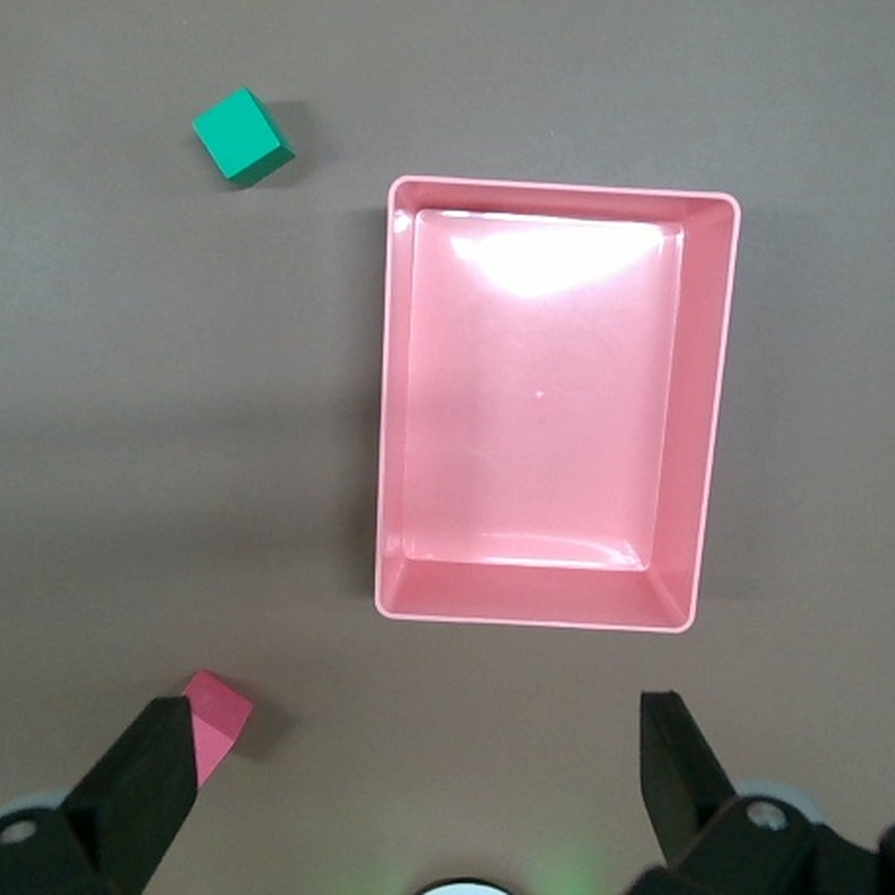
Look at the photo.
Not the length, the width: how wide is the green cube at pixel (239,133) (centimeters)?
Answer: 5.1cm.
